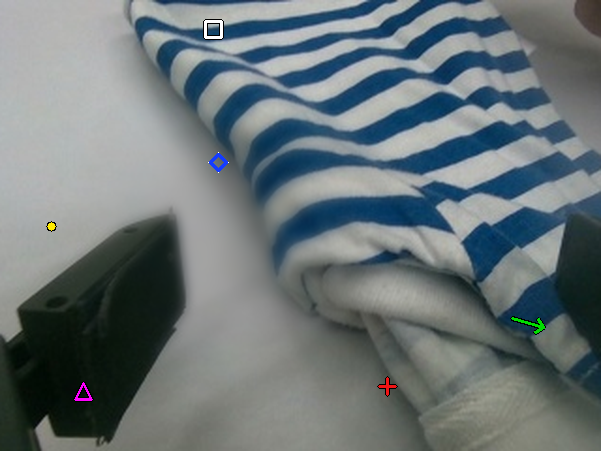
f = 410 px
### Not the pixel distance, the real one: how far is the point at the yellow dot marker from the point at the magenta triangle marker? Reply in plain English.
The distance separating the point at the yellow dot marker and the point at the magenta triangle marker is roughly 7.5 centimeters.

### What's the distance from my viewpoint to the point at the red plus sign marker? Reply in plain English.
The depth of the point at the red plus sign marker is 10.7 centimeters.

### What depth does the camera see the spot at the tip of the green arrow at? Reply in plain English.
The depth of the spot at the tip of the green arrow is 7.7 centimeters.

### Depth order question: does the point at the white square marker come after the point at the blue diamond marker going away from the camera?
yes

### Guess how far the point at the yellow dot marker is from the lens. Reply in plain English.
The range from the camera to the point at the yellow dot marker is 12.0 centimeters.

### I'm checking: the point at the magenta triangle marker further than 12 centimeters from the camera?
no

